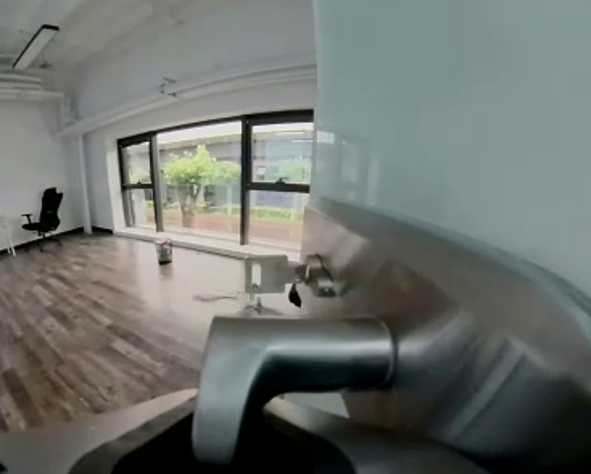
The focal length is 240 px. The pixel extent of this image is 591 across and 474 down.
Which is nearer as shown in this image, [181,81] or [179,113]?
[181,81]

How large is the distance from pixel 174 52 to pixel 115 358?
365.5 cm

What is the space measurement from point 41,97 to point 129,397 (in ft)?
18.281

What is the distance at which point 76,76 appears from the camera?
124.94 inches

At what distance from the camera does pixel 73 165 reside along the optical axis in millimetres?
3672

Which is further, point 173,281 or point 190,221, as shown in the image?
point 190,221

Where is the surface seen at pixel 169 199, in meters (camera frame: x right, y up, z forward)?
(-2.095, 0.711, 3.784)

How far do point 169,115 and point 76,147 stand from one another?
2.531 meters

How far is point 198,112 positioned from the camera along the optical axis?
3.029 meters

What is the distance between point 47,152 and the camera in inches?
124.20

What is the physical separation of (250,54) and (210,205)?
2.132 metres

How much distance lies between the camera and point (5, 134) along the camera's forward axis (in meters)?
2.286

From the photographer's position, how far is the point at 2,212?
2.316 m

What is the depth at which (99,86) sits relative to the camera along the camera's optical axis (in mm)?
3097

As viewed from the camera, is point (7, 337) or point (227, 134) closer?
point (7, 337)

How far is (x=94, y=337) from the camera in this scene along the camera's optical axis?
1.227 m

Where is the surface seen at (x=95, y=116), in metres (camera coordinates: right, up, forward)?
(-2.965, 2.089, 2.864)

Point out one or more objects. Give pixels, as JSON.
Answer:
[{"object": "metal handle", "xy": [287, 357]}]
